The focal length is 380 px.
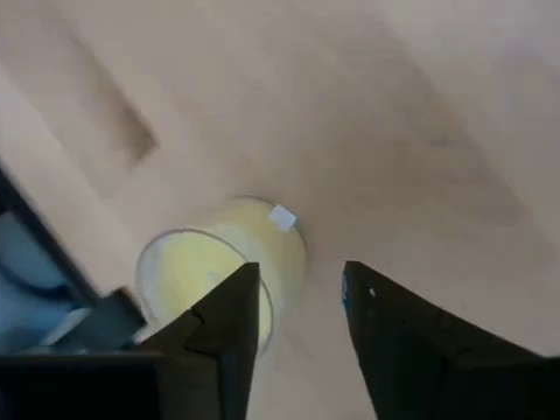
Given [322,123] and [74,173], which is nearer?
[322,123]

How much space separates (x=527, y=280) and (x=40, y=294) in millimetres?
242

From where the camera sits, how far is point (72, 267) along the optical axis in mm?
200

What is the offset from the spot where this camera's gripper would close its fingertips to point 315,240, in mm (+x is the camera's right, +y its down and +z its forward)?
(8, -7, 42)

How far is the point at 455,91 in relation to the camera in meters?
0.121

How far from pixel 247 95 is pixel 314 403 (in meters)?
0.140

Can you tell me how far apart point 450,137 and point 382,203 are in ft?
0.103

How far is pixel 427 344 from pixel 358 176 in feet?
0.275

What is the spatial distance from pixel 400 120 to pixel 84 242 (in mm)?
163

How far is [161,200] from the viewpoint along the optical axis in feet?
0.554

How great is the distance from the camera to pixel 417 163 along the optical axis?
0.430 feet

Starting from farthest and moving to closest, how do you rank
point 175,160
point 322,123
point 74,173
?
1. point 74,173
2. point 175,160
3. point 322,123

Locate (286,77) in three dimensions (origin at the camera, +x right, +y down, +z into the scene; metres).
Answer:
(0.002, -0.048, 0.136)

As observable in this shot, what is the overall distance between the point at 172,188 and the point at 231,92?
50 millimetres

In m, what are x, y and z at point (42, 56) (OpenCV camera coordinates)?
(-0.109, -0.070, 0.167)

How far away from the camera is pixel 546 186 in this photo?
121 millimetres

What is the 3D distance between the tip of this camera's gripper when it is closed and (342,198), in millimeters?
44

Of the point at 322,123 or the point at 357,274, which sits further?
the point at 322,123

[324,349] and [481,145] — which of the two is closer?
[481,145]

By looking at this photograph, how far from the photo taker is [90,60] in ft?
0.524

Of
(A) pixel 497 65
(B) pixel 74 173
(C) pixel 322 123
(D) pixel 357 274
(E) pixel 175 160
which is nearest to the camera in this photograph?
(D) pixel 357 274

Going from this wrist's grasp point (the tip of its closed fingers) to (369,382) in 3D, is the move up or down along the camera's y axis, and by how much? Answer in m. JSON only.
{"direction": "down", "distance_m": 0.021}

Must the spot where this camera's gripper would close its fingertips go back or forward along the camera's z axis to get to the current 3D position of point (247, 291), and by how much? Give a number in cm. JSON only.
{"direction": "back", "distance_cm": 2.6}

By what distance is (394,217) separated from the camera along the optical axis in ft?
0.455

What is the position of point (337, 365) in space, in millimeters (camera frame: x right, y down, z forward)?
(25, 68, 165)

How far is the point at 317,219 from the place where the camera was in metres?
0.148

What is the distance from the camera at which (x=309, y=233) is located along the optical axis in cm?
15.1
